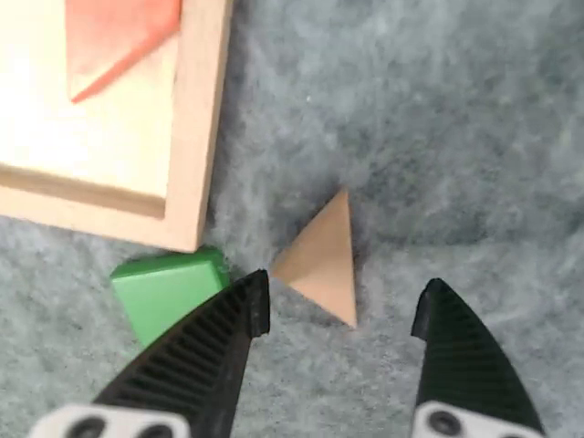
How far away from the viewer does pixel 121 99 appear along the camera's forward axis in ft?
0.353

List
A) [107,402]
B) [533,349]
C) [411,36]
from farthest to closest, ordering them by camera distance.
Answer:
[533,349] > [411,36] > [107,402]

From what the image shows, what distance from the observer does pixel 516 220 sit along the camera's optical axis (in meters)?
0.122

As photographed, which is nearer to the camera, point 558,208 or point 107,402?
point 107,402

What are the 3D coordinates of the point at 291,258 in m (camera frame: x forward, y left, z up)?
(0.118, 0.003, -0.011)

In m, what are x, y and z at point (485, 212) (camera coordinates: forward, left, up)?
(0.122, -0.054, 0.002)

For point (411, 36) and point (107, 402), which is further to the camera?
point (411, 36)

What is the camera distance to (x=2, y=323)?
5.92 inches

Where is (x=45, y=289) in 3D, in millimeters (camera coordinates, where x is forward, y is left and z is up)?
(142, 88, -24)

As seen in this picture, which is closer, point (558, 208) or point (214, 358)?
point (214, 358)

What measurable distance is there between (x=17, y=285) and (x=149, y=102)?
8.6 centimetres

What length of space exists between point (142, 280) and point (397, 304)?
3.24 inches

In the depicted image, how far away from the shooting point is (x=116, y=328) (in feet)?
0.489

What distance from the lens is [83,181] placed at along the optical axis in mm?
120

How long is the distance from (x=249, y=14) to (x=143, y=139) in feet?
0.141

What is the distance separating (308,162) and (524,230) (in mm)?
68

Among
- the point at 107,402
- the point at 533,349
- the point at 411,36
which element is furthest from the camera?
the point at 533,349

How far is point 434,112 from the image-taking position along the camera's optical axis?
0.359ft

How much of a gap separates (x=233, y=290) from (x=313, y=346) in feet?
0.160

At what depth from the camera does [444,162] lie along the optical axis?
0.379ft

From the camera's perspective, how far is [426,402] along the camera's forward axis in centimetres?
7.9

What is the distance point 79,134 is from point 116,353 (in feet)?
0.280

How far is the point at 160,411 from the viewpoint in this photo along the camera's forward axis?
7.7 cm
